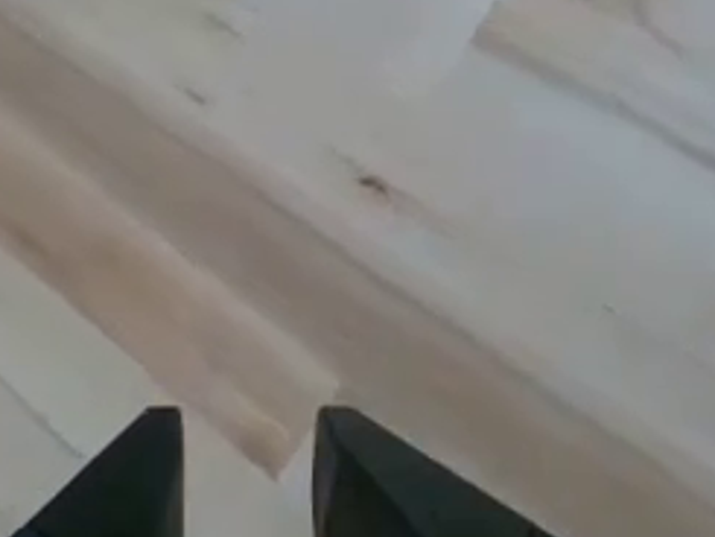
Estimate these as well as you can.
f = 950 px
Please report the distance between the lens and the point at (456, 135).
31.3 centimeters
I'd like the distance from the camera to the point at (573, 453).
29.7 centimeters
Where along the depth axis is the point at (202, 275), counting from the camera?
33.8 centimeters
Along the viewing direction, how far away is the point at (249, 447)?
32.9 centimeters
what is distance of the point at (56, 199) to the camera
36.0 centimeters
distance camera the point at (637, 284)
29.4 centimeters
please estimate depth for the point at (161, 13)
34.9 centimeters
